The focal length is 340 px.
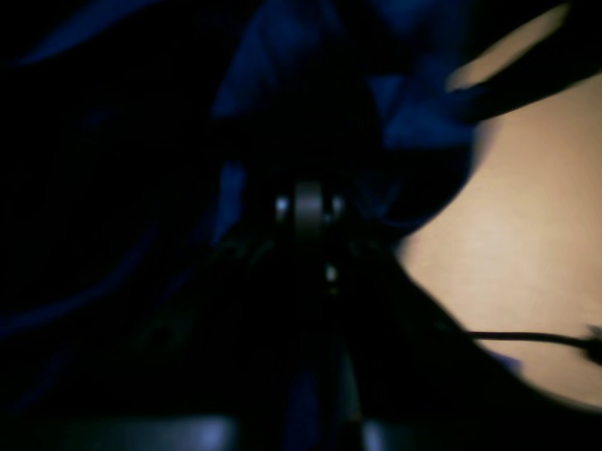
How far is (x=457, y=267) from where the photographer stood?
104.9cm

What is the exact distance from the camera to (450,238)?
1.05 metres

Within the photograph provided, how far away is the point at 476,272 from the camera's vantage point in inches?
41.87

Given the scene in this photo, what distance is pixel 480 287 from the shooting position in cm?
106.3

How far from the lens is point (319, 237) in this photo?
9.8 centimetres

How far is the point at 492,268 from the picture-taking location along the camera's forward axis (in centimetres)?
107.8

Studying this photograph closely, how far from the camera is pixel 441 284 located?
1033 millimetres

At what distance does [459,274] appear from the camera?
1.05 meters

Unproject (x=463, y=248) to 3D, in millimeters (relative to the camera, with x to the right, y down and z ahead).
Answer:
(511, 74, 1058)

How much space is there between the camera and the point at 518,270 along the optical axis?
43.39 inches
